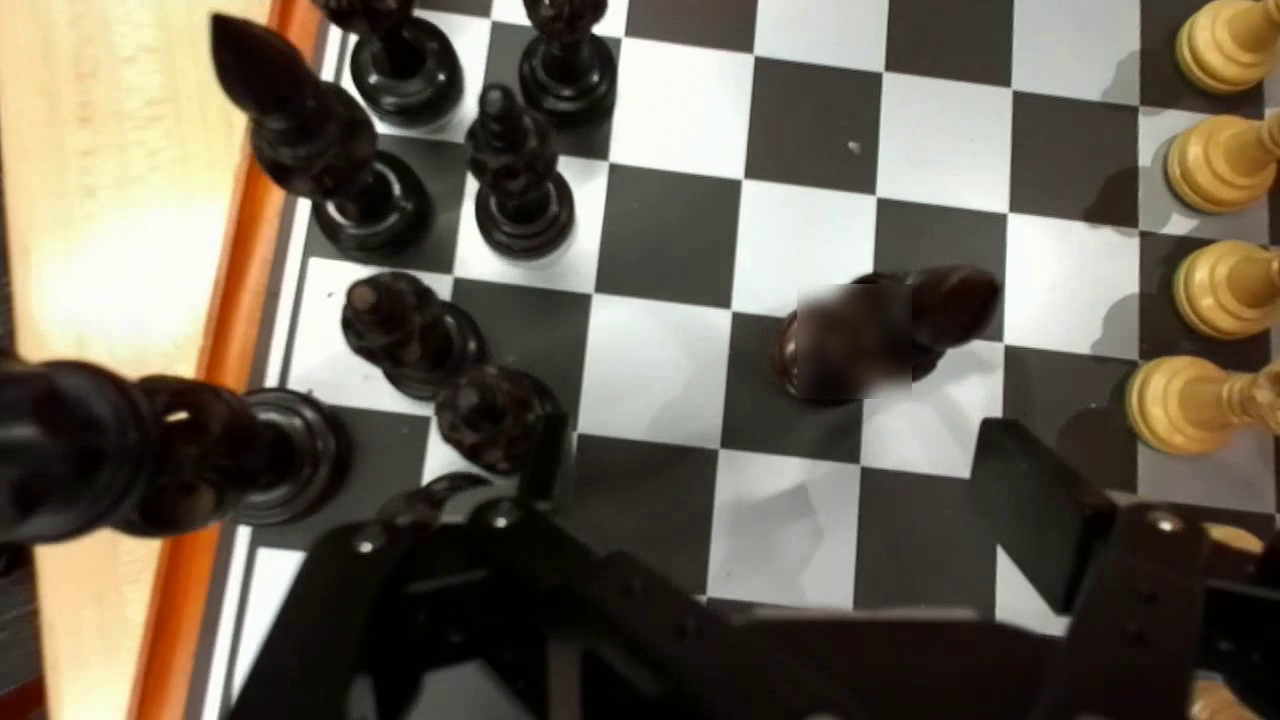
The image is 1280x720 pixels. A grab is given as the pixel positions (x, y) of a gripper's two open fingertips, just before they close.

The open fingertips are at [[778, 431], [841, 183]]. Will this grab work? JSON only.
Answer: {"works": false, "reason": "slips"}

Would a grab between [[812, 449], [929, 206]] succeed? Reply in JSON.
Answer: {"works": true}

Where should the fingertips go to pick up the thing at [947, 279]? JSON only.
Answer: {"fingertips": [[836, 398], [929, 258]]}

